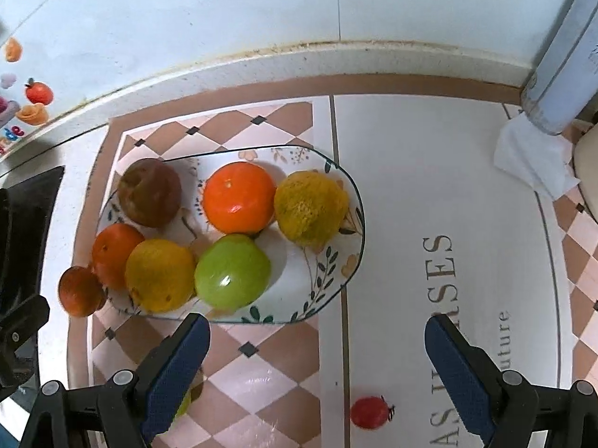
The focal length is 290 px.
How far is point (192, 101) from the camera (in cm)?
32.9
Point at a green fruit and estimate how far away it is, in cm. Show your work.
Position in the image: (233, 273)
Edges: (207, 250), (256, 299)
Apparent size = √((256 - 207)² + (299 - 250)²) = 69 px
True size ≈ 5.1 cm
Depth = focal length · true size / apparent size = 290 · 5.1 / 69 = 21.4 cm
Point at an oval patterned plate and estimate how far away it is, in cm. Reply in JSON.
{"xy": [306, 277], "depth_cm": 24.3}
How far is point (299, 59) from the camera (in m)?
0.294
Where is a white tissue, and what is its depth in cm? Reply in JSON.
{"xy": [534, 156], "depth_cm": 25.7}
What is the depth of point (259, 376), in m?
0.230
